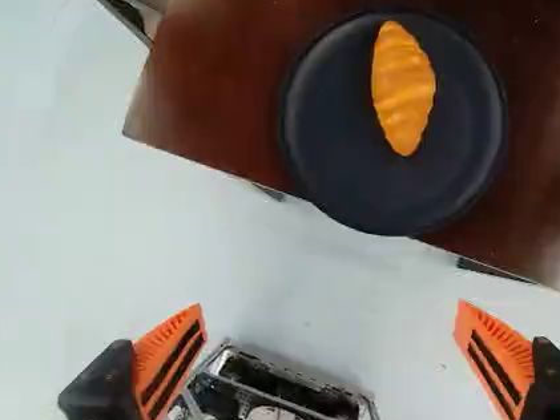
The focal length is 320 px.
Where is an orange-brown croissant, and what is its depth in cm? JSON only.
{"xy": [403, 75], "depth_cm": 31.5}
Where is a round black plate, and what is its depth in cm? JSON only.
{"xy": [377, 190], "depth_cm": 36.1}
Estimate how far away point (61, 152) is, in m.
1.070
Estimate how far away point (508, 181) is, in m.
0.370
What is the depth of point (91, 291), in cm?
108.6
